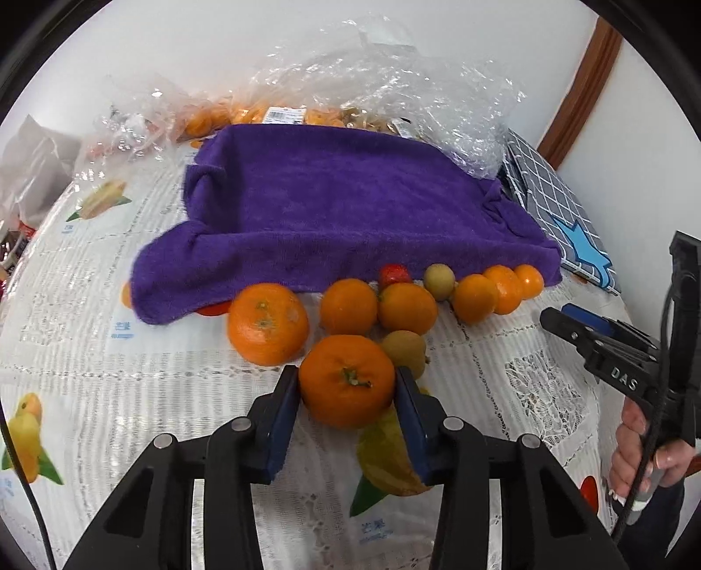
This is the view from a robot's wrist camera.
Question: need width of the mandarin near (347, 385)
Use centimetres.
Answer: Just about 3.9 centimetres.

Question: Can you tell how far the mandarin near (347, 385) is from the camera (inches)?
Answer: Around 3.9 inches.

